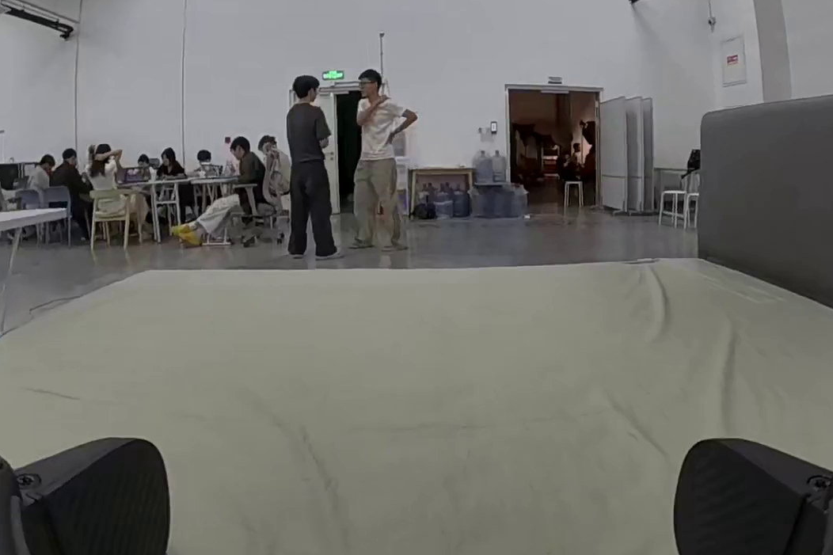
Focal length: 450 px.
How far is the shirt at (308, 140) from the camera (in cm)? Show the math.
Real size: about 52.1 cm
Edges: (306, 104), (310, 162)
Size in the image = sqrt((310 - 306)^2 + (162 - 104)^2) = 58 px
Distance from the camera = focal length * real size / size in the image = 450 * 52.1 / 58 = 404.2 cm
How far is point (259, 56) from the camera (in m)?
6.868
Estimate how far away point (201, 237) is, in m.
4.694
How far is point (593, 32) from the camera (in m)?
6.893
